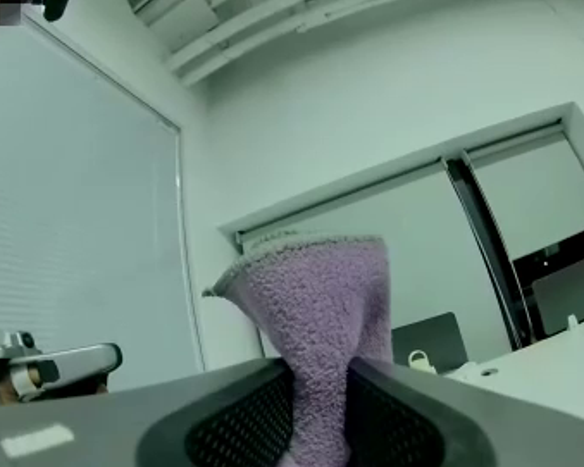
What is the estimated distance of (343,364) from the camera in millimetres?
96

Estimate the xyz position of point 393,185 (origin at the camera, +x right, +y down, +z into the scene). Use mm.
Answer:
(578, -280, 1405)

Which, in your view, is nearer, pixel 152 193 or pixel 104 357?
pixel 104 357

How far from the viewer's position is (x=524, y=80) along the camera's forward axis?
1045mm

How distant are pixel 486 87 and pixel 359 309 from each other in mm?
1733

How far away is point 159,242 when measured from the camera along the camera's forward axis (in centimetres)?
125.3

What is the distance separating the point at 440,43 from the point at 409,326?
1.749 metres

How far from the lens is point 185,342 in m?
1.170

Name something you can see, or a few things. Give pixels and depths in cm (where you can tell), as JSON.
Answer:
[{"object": "cloth", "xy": [309, 354], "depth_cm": 9.5}, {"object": "container", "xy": [419, 364]}]

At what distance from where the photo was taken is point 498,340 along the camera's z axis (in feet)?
3.245

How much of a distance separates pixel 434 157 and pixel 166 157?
1.556 m

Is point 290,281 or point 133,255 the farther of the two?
point 133,255

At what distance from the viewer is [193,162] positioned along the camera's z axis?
64.67 inches

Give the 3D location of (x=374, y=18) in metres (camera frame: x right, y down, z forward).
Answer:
(0.583, -1.643, 1.582)

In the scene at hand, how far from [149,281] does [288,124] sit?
122.2 cm

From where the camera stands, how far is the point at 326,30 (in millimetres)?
1732

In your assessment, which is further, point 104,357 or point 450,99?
point 450,99

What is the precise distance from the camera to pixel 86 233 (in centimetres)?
92.9
